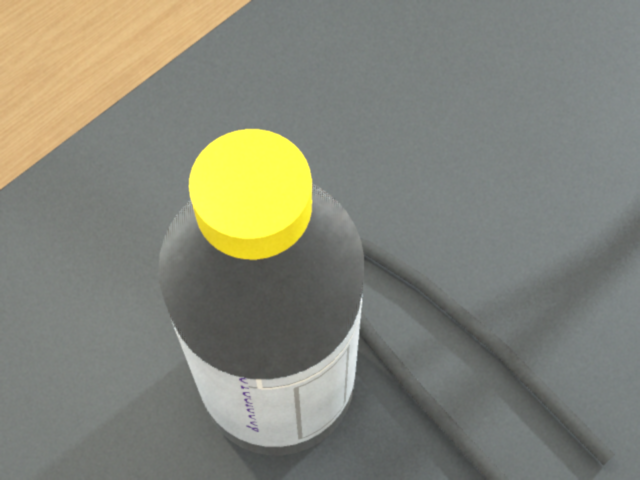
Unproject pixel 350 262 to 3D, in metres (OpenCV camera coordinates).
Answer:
(0.009, 0.006, 0.302)

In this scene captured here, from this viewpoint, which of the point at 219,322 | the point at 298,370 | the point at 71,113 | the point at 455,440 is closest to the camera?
the point at 219,322

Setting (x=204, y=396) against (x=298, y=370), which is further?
(x=204, y=396)

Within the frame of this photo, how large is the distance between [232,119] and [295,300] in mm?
195

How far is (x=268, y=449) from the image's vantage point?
399 millimetres

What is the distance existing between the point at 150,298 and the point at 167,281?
0.437 feet

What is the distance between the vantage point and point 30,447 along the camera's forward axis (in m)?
0.409

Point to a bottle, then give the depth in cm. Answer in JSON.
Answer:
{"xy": [265, 293], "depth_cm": 28.3}

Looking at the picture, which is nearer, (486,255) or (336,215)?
(336,215)

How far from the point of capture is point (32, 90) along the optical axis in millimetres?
1367

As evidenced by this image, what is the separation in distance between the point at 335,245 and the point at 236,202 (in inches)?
1.68

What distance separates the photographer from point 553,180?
45.4 cm

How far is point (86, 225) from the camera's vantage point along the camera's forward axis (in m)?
0.447

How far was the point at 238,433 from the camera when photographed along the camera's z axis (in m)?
0.387

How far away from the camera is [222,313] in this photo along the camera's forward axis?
11.40 inches

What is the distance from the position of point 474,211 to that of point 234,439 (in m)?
0.138

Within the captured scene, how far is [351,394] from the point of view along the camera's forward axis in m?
0.408

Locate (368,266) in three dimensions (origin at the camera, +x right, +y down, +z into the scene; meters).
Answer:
(0.020, 0.011, 0.439)
